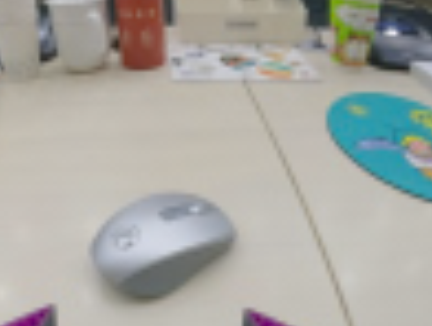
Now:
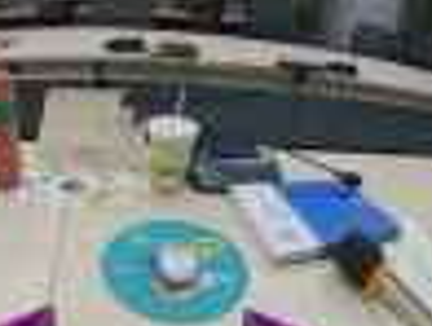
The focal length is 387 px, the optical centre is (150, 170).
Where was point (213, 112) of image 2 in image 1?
hidden
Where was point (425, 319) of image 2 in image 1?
out of view
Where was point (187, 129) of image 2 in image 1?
out of view
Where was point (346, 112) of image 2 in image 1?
hidden
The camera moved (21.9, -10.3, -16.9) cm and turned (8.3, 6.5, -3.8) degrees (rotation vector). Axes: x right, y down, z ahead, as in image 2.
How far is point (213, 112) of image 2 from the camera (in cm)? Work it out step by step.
In image 1: hidden, so can't triangulate
Depth by eye ≈ 240.9 cm
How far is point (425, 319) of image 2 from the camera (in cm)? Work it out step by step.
In image 1: out of view, so can't triangulate
Depth by eye ≈ 40.5 cm
